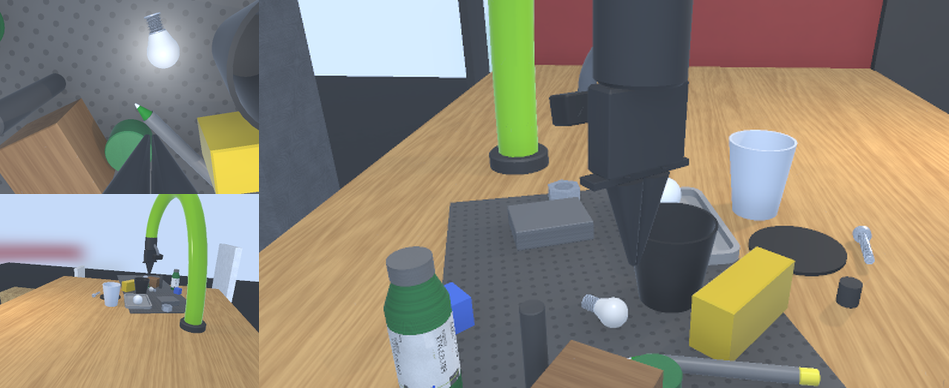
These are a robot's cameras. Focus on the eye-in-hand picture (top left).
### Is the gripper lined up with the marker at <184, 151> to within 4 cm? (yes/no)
no

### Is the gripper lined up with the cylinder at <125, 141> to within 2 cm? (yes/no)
no

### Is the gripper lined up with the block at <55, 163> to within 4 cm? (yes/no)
no

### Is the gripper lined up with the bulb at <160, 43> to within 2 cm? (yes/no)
no

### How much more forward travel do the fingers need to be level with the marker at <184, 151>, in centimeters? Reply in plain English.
The approach depth from the fingertips to the marker at <184, 151> is about 7.0 cm.

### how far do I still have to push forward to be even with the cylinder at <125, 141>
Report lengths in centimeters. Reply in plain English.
Projected onto the approach axis, the distance from the fingertips to the cylinder at <125, 141> comes to 6.0 cm.

